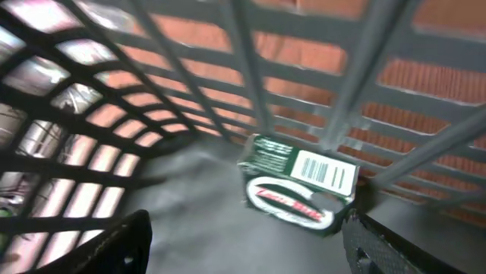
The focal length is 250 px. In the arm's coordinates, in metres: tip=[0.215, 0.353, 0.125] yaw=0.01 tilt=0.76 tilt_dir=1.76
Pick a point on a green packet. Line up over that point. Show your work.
Green packet: pixel (307, 199)
Spot straight below the gripper: (265, 218)
Offset right in the picture ≈ 0.031 m
Offset up in the picture ≈ 0.014 m
Picture right, in the arm's axes = (cos(yaw), sin(yaw)) = (cos(0.01), sin(0.01)) = (1.000, 0.010)
Picture up, in the arm's axes = (-sin(yaw), cos(yaw)) = (-0.010, 1.000)
Move = offset right * picture right + offset up * picture up = 0.031 * (1.000, 0.010) + 0.014 * (-0.010, 1.000) = (0.031, 0.014) m
Goal = tip + move = (0.215, 0.353) + (0.031, 0.014) = (0.246, 0.367) m
Length of the move = sqrt(0.031^2 + 0.014^2) = 0.034 m
Lined up before moving (within 0.02 m)? 0.034 >= 0.02, so no
